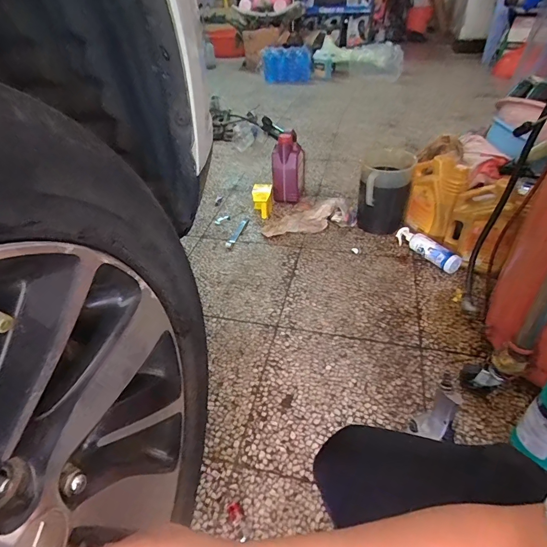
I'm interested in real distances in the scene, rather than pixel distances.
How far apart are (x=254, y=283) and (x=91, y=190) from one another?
0.912 m

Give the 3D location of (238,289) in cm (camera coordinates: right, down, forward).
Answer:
(-11.0, 5.0, 117.2)

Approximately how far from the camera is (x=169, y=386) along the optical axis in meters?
0.483

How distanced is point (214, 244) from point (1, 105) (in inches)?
44.99

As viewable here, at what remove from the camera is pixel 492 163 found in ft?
3.981

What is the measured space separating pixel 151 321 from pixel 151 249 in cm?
8.4

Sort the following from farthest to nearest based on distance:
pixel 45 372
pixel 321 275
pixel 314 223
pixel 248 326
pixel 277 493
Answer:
pixel 314 223
pixel 321 275
pixel 248 326
pixel 277 493
pixel 45 372

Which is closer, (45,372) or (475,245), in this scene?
(45,372)

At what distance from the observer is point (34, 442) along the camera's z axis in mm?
293

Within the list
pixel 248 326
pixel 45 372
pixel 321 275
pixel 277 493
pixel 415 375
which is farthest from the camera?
pixel 321 275

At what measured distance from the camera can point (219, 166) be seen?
1.894 meters

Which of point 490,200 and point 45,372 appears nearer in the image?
point 45,372

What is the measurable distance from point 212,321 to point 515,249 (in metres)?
0.804

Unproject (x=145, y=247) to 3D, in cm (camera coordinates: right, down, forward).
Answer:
(-12.7, -2.6, 36.9)

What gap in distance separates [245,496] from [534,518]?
21.79 inches

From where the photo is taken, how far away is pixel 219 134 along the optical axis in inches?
79.66

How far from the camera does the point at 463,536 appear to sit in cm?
30.1

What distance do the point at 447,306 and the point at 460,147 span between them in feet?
1.932

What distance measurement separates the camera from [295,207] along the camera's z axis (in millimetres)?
1520

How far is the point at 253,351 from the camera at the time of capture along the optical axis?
0.989 meters

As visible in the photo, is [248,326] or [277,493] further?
[248,326]

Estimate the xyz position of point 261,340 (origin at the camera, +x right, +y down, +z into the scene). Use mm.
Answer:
(-32, 182, 1019)

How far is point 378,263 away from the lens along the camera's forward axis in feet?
4.093
